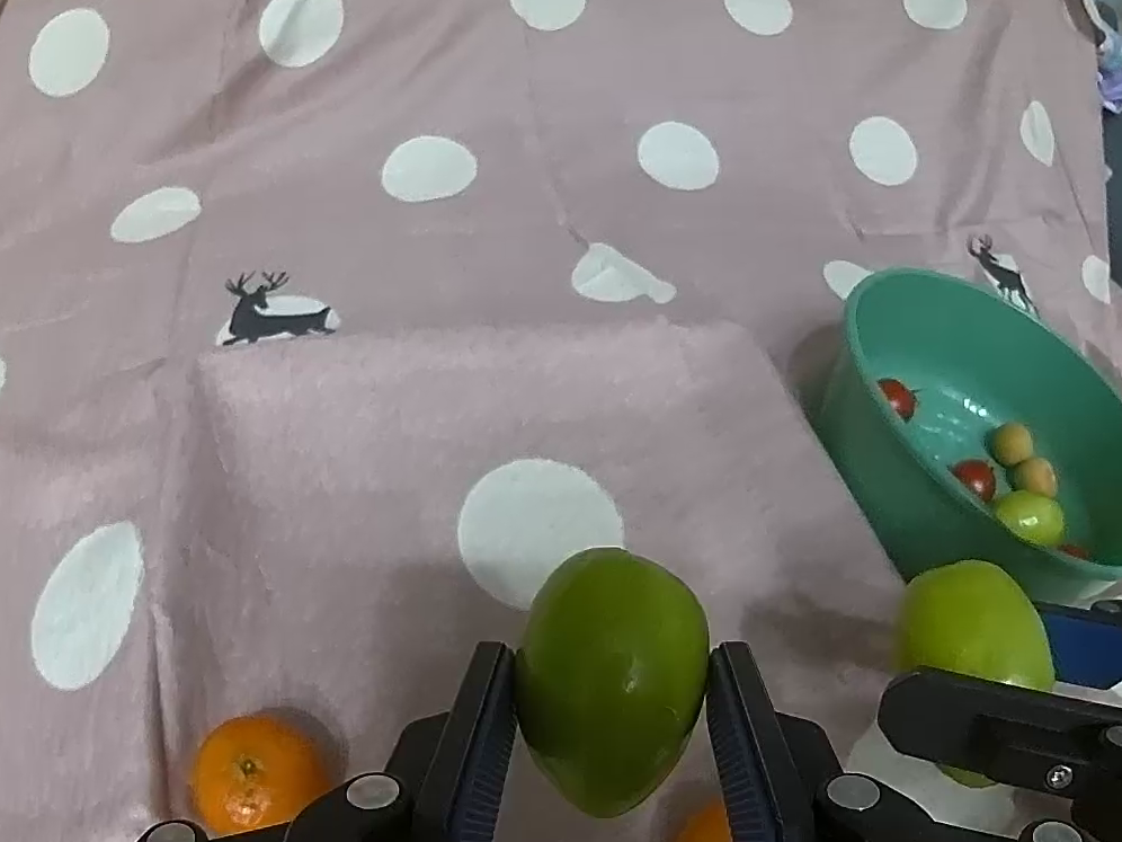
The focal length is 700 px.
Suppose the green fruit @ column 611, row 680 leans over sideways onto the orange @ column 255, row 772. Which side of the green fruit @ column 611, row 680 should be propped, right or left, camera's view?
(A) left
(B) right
(A) left
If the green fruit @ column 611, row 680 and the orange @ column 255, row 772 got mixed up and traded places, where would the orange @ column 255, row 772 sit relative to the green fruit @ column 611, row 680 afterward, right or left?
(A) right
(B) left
(A) right
